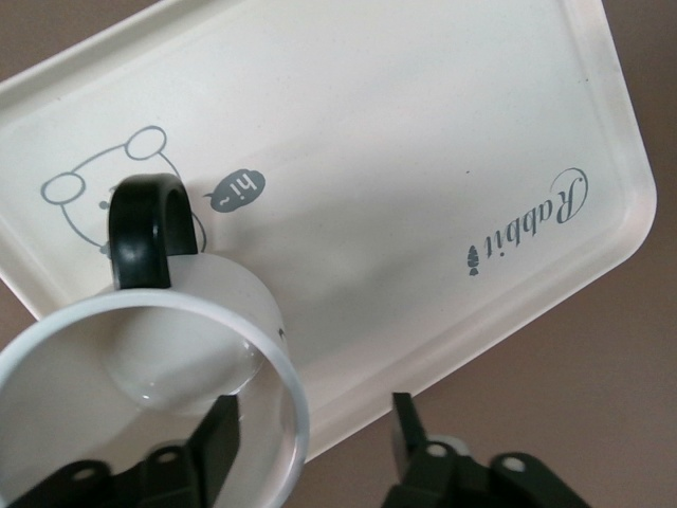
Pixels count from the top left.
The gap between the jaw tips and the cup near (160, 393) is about 89 mm.
